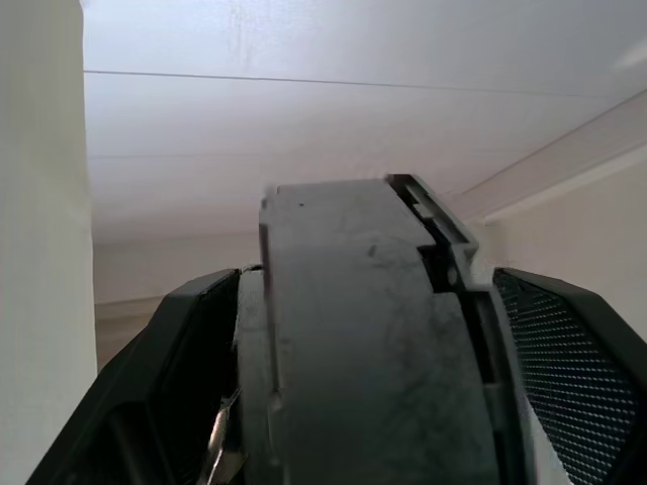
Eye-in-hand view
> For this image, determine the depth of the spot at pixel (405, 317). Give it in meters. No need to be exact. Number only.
0.07
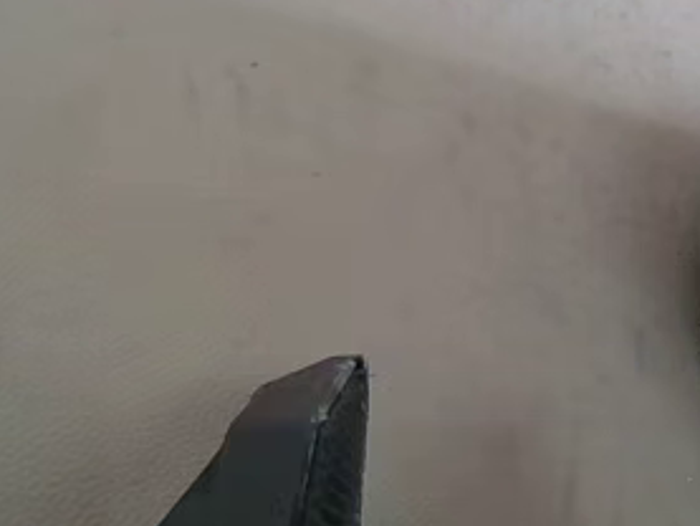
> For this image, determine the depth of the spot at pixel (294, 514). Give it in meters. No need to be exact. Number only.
0.07
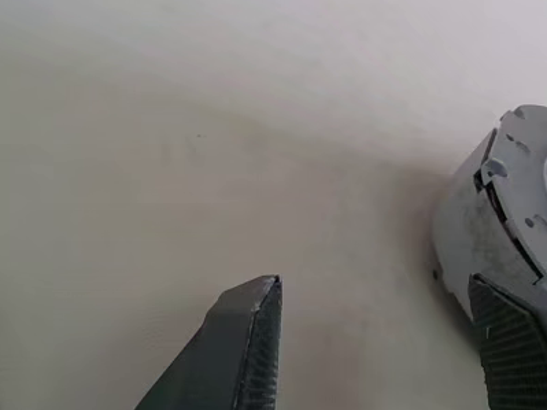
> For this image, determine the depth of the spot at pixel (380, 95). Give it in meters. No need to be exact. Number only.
0.22
